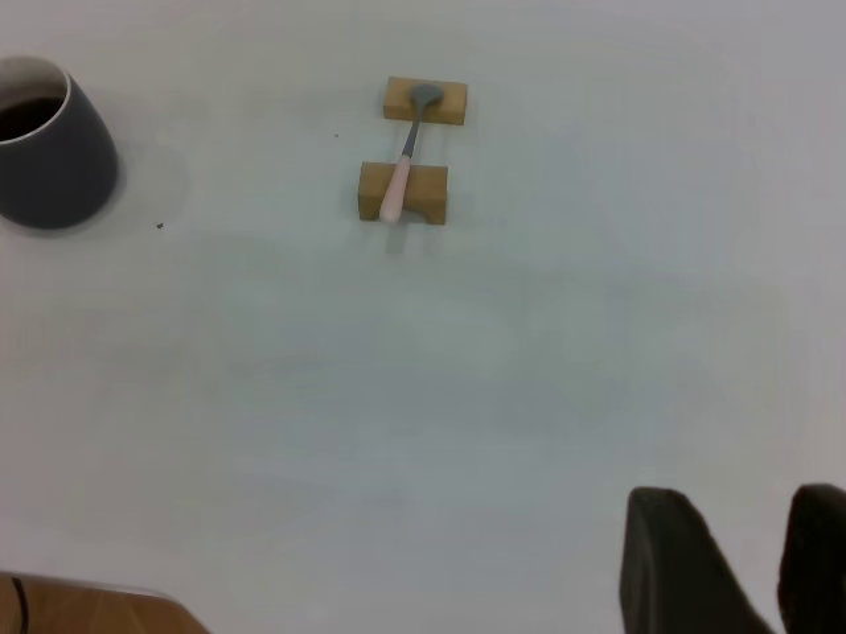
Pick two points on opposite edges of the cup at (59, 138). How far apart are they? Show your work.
Physical span ≈ 10.4 cm
Edges: (59, 68), (59, 227)
Span in pixels = 227 - 68 = 159 px
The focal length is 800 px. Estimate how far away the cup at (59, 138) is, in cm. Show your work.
Depth = focal length * physical span / span in pixels = 800 * 10.4 / 159 = 52.3 cm
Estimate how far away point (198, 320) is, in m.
0.518
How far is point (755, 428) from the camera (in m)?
0.486
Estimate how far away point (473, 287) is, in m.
0.532
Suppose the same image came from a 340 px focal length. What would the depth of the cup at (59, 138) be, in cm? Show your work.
Depth = focal length * physical span / span in pixels = 340 * 10.4 / 159 = 22.2 cm
